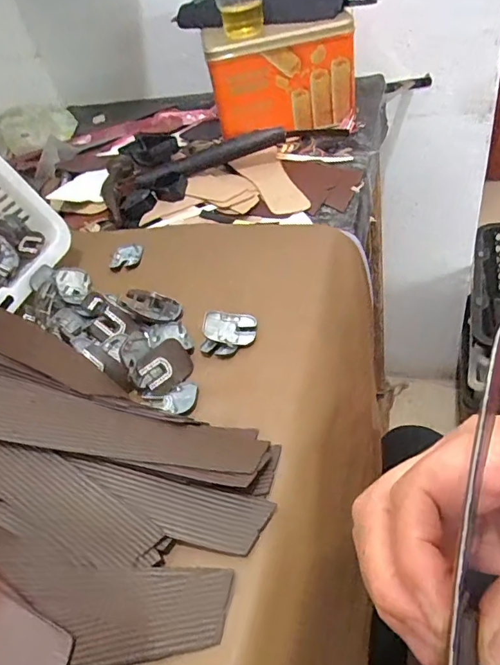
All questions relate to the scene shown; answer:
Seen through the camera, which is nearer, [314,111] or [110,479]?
[110,479]

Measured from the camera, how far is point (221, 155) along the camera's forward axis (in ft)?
1.91

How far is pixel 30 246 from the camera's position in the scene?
0.45 meters

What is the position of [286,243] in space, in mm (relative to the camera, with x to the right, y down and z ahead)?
(37, -89, 473)

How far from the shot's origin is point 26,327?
36.2cm

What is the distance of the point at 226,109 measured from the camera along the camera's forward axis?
0.63 meters

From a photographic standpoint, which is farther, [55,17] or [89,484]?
[55,17]

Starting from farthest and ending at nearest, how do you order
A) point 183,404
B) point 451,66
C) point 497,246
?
point 497,246, point 451,66, point 183,404

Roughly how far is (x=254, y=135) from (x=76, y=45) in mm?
517

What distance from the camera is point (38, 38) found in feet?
2.85

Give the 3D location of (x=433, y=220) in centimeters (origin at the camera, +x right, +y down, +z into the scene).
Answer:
(38.4, -23.5, 98.6)

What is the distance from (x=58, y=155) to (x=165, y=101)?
0.978 feet

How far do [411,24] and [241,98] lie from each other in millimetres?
314

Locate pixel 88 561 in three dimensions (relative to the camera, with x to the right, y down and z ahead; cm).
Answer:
(-8.2, 11.7, 25.0)

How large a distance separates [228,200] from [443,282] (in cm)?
69.7

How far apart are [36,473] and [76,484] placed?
0.90 inches

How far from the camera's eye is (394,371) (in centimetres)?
132.1

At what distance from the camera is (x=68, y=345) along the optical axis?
0.34 meters

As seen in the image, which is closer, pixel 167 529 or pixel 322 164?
pixel 167 529

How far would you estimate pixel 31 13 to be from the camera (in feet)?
2.75

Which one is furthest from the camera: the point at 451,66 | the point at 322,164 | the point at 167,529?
the point at 451,66

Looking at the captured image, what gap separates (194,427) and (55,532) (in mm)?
90

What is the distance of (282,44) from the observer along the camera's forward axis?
56.5 centimetres
